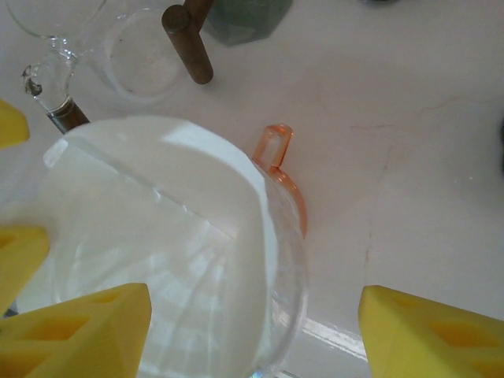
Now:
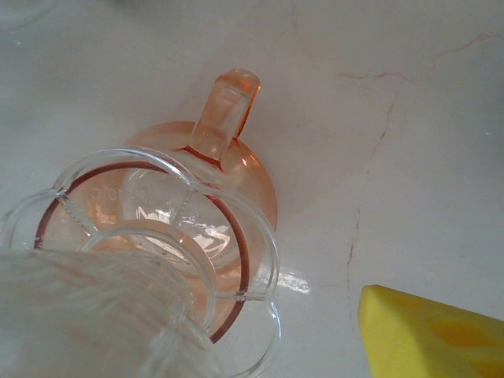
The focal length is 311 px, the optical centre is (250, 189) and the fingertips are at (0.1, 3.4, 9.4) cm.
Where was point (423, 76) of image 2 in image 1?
[411, 126]
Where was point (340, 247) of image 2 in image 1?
[358, 251]
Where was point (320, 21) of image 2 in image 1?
[336, 93]
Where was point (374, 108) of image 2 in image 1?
[377, 148]
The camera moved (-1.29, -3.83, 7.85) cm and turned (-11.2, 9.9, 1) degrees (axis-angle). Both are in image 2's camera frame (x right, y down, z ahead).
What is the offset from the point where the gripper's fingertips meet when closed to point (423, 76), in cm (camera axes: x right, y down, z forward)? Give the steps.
In image 1: (411, 126)
Lens distortion: small
Without the rotation = (411, 126) rotated by (11.2, -9.9, -1) degrees = (353, 64)
Parallax in x = 353 − 423 = -70 px
Pixels from centre = 353 − 250 = 103 px
Depth = (focal length × move right − pixels from centre × move ahead) / parallax = (311 × (-1.29) − 103 × 7.85) / (-70) = (-401.19 − 808.55) / (-70) = -1209.74 / (-70) = 17.3 cm
Right of the camera = (x − centre x) × depth / focal length = (423 − 250) × 17.3 / 311 = 9.6 cm
Down from the camera = (y − centre y) × depth / focal length = (76 − 189) × 17.3 / 311 = -6.3 cm
From the fingertips = (right, down, depth) − fingertips = (9.6, -6.3, 17.3) − (0.1, 3.4, 9.4) = (9.5, -9.7, 7.9) cm
Would closing now pinch that exact spot? no
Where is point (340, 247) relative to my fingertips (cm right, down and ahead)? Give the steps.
In image 1: (358, 251)
Lens distortion: small
Without the rotation = (358, 251) rotated by (11.2, -9.9, -1) degrees = (300, 187)
Parallax in y = 187 − 247 = -60 px
Pixels from centre = 187 − 189 = -2 px
Depth = (focal length × move down − pixels from centre × move ahead) / parallax = (311 × (-3.83) − (-2) × 7.85) / (-60) = (-1191.13 − (-15.7)) / (-60) = -1175.43 / (-60) = 19.6 cm
Right of the camera = (x − centre x) × depth / focal length = (340 − 250) × 19.6 / 311 = 5.7 cm
Down from the camera = (y − centre y) × depth / focal length = (247 − 189) × 19.6 / 311 = 3.7 cm
From the fingertips = (right, down, depth) − fingertips = (5.7, 3.7, 19.6) − (0.1, 3.4, 9.4) = (5.6, 0.3, 10.2) cm
Would closing now pinch that exact spot? no
